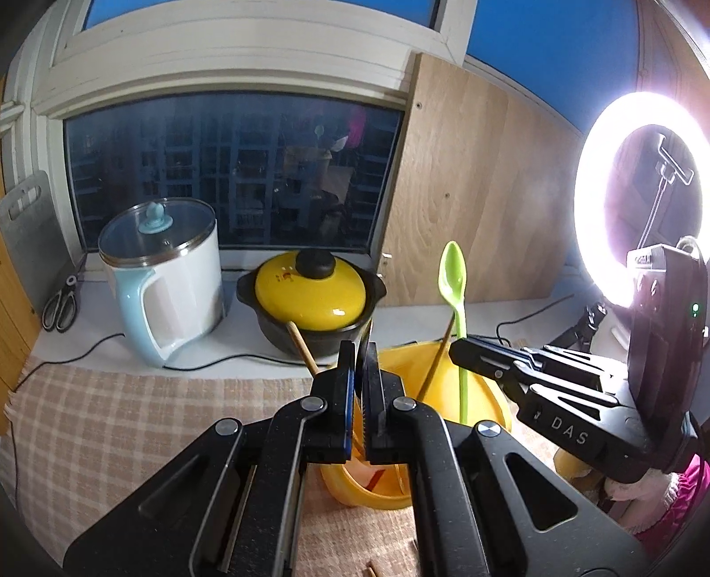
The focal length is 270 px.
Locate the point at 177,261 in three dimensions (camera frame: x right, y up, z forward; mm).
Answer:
(-190, 21, 246)

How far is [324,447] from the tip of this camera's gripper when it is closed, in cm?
6.6

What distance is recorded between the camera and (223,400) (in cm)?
27.0

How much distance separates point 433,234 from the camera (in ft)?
1.380

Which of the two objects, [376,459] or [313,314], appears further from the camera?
[313,314]

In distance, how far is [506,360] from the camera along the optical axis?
137 mm

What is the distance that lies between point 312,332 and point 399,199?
0.219 m

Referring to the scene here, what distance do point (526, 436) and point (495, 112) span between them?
0.495m

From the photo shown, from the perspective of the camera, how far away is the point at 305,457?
0.212 feet

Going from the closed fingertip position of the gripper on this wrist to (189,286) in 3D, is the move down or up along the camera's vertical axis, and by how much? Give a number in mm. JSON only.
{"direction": "up", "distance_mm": 28}

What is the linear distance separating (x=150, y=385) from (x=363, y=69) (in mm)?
491

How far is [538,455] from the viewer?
0.263 m

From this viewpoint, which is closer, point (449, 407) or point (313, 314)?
point (449, 407)

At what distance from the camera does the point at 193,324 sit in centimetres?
30.0

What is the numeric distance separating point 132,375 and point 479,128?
1.981 ft

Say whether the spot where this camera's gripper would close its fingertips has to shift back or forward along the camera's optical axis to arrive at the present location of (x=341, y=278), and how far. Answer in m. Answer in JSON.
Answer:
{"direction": "forward", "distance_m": 0.213}

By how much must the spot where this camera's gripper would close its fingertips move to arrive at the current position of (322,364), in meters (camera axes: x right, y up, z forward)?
(-0.044, -0.075, 0.218)

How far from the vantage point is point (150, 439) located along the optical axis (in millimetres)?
198

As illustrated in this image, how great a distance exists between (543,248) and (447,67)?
44.2 centimetres

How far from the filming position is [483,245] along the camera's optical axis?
1.519 ft

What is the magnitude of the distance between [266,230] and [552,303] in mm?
740

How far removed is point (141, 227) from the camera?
25.5 cm

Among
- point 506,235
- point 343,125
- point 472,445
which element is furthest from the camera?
point 506,235

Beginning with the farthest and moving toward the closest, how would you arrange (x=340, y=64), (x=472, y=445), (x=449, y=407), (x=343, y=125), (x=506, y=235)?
(x=506, y=235), (x=343, y=125), (x=340, y=64), (x=449, y=407), (x=472, y=445)

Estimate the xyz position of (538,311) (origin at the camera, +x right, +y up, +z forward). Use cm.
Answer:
(45.5, -7.8, 57.0)

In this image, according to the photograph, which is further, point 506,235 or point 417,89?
point 506,235

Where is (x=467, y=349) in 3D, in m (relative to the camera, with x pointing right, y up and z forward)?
(0.067, -0.042, 0.154)
